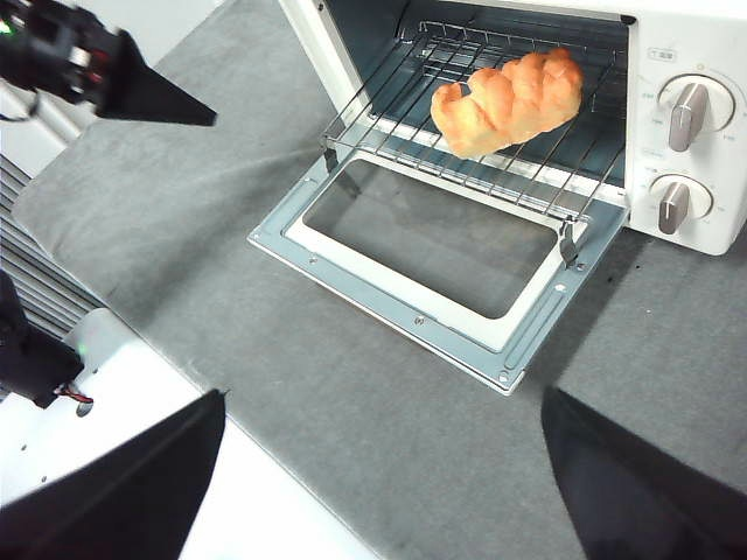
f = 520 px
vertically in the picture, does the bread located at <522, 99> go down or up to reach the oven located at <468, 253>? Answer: down
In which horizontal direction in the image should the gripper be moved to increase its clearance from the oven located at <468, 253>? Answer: left
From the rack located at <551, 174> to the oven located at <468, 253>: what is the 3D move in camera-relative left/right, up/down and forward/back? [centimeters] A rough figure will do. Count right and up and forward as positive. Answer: (-6, -6, +5)
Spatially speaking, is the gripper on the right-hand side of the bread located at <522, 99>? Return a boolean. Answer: false
